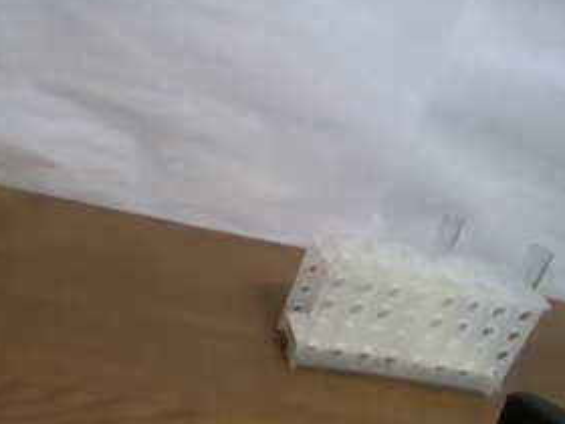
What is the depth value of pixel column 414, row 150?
It's roughly 67.3 centimetres from the lens.
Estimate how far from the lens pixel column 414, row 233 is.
About 71.8 centimetres.
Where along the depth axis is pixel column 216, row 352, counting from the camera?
Roughly 49.3 centimetres.
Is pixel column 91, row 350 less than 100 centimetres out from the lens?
yes
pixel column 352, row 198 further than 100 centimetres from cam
no
